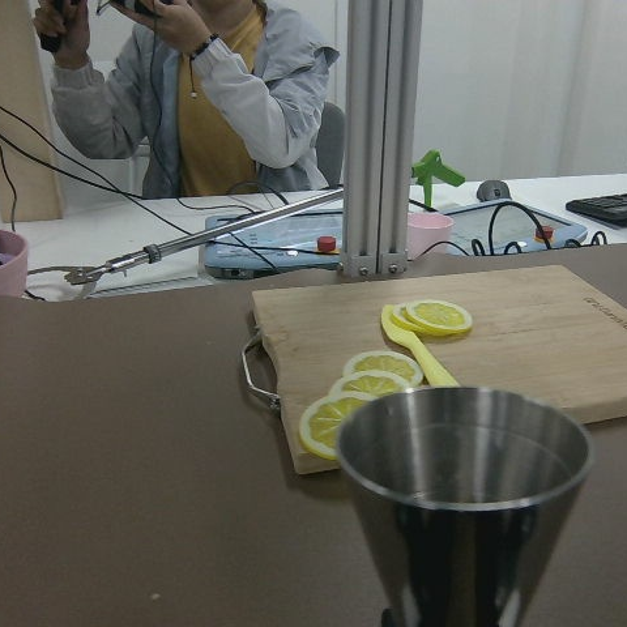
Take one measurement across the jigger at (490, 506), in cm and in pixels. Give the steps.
True size ≈ 3.7 cm
Endpoints: (355, 506), (570, 506)
Size in pixels = 570 - 355 = 215 px
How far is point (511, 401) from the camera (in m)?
0.129
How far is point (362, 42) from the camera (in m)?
0.534
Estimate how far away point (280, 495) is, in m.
0.350
